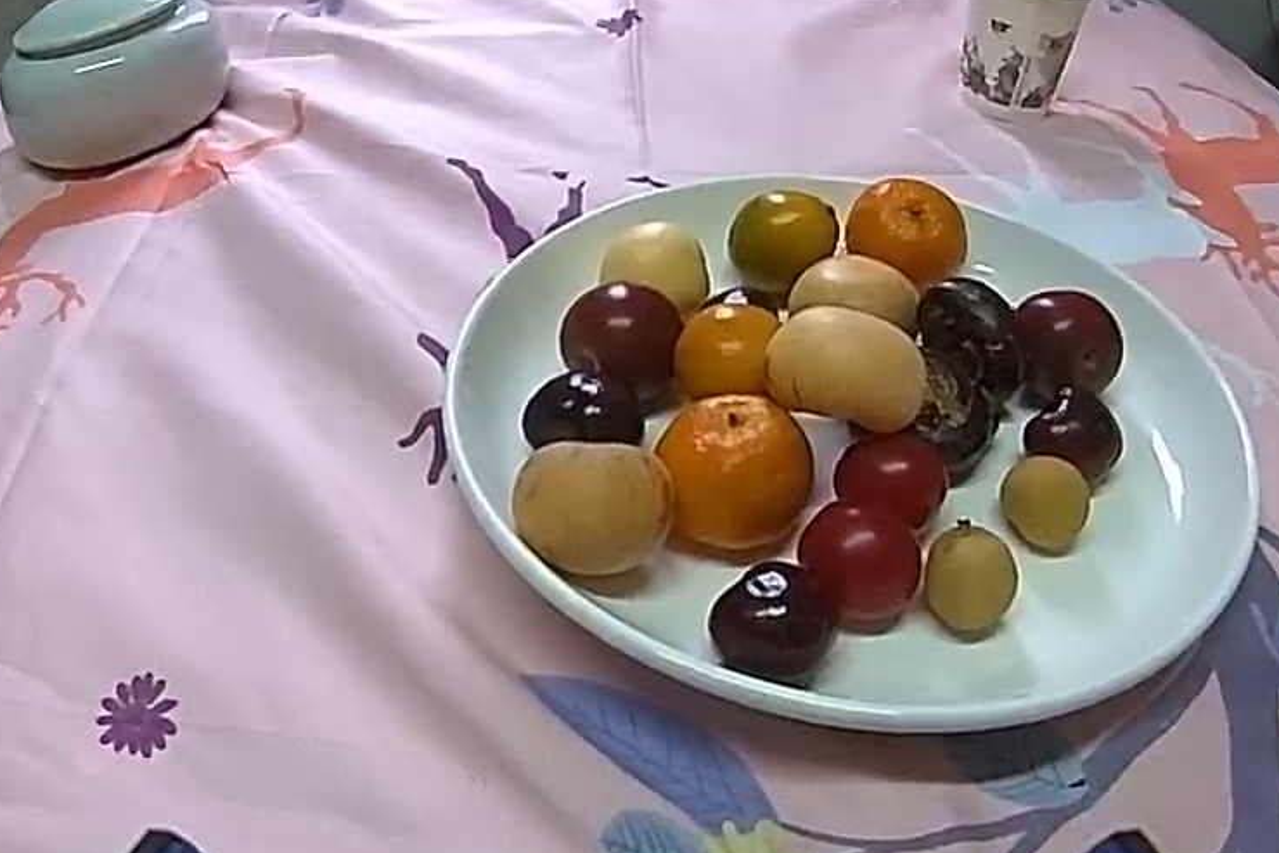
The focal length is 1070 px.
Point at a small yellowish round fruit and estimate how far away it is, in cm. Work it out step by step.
Position in the image: (970, 580)
Edges: (946, 630), (990, 532)
Size in pixels = √((990 - 946)² + (630 - 532)²) = 107 px
Real size ≈ 2.9 cm
Depth = focal length · real size / size in pixels = 1070 · 2.9 / 107 = 29.0 cm
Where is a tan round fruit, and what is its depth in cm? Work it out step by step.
Position in the image: (592, 511)
Edges: (508, 508), (669, 518)
Size in pixels = √((669 - 508)² + (518 - 508)²) = 161 px
Real size ≈ 4.1 cm
Depth = focal length · real size / size in pixels = 1070 · 4.1 / 161 = 27.2 cm
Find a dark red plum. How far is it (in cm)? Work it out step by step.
Position in the image: (774, 623)
Edges: (732, 585), (815, 668)
Size in pixels = √((815 - 732)² + (668 - 585)²) = 117 px
Real size ≈ 2.9 cm
Depth = focal length · real size / size in pixels = 1070 · 2.9 / 117 = 26.5 cm
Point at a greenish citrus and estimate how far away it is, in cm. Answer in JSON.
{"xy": [783, 237], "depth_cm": 37.0}
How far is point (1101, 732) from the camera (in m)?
0.265
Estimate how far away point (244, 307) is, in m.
0.409
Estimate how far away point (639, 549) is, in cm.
27.6
